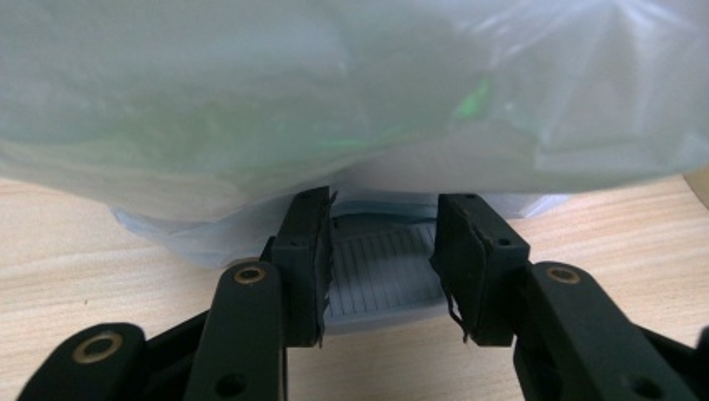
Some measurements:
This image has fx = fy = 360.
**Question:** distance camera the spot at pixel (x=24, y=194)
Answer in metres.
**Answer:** Roughly 0.159m.

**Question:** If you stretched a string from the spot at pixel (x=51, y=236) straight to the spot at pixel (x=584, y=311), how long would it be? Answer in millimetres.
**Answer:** Roughly 185mm.

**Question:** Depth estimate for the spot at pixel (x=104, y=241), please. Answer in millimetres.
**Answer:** Roughly 147mm.

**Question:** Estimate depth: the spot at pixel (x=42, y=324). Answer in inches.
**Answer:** I'd say 5.0in.

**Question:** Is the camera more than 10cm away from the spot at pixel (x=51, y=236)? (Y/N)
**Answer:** Y.

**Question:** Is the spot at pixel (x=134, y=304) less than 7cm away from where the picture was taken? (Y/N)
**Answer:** N.

